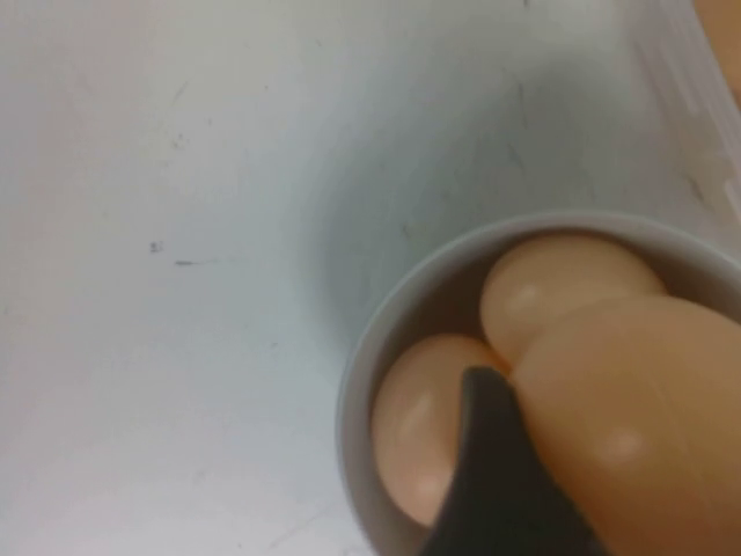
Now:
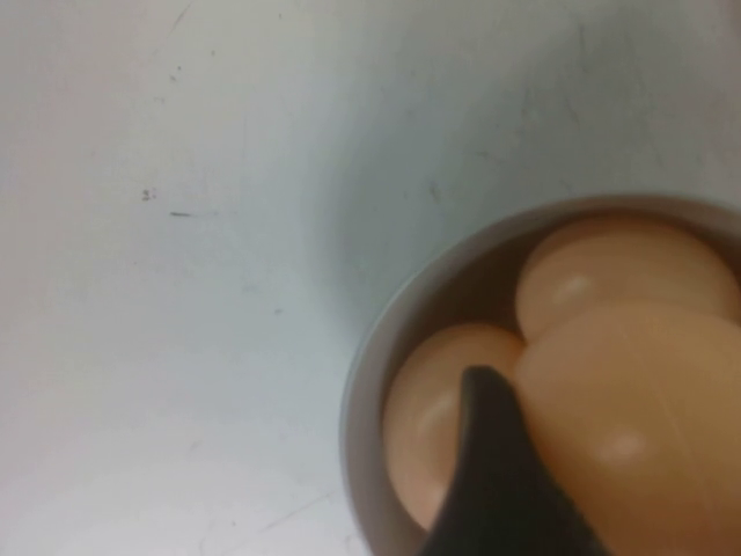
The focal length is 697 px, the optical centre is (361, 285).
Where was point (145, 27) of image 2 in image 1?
[149, 103]
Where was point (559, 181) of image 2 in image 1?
[511, 214]
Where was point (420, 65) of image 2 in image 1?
[387, 123]
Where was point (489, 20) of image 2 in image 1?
[441, 83]
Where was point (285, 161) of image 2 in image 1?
[275, 210]
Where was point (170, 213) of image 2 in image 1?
[175, 261]
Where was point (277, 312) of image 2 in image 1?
[273, 343]
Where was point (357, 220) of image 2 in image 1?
[340, 257]
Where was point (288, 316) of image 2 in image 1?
[283, 346]
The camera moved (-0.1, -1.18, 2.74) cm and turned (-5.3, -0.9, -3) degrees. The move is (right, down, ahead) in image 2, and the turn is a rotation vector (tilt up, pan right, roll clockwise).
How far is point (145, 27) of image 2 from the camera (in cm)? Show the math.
Match in image 1: (149, 103)
Lens distortion: small
Corrected for the turn = (149, 103) rotated by (5.3, 0.9, 3) degrees = (167, 22)
Shift in x = 167 - 145 = 22 px
Pixels from centre = 167 - 361 = -194 px
Depth = (focal length · move right - pixels from centre · move ahead) / shift = (697 · (-0.1) - (-194) · 2.74) / 22 = (-69.7 - (-531.56)) / 22 = 461.86 / 22 = 21.0 cm
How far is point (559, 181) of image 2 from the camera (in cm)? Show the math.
Match in image 1: (511, 214)
Lens distortion: small
Corrected for the turn = (511, 214) rotated by (5.3, 0.9, 3) degrees = (530, 156)
Shift in x = 530 - 559 = -29 px
Pixels from centre = 530 - 361 = 169 px
Depth = (focal length · move right - pixels from centre · move ahead) / shift = (697 · (-0.1) - 169 · 2.74) / (-29) = (-69.7 - 463.06) / (-29) = -532.76 / (-29) = 18.4 cm
